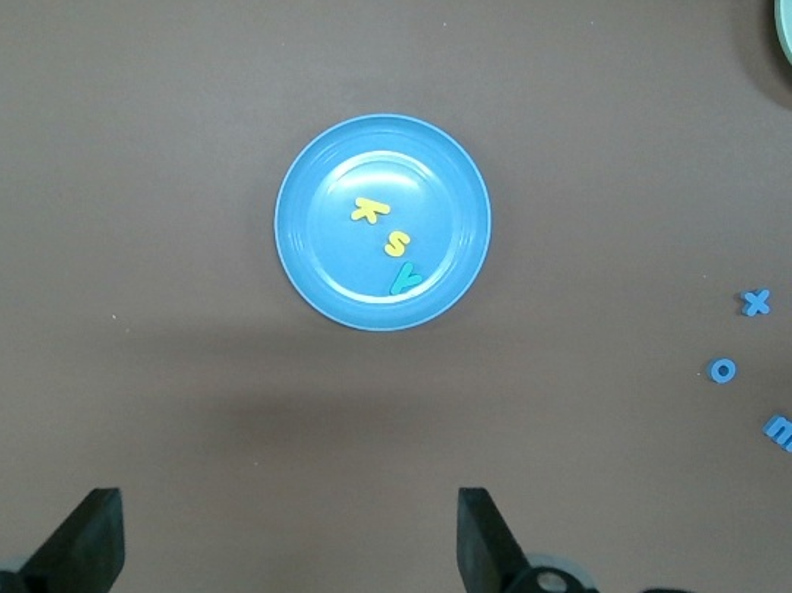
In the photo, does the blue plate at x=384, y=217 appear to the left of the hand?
No

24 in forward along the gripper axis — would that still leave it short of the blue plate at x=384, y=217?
No

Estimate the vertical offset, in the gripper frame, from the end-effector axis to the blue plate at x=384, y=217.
3.7 in up

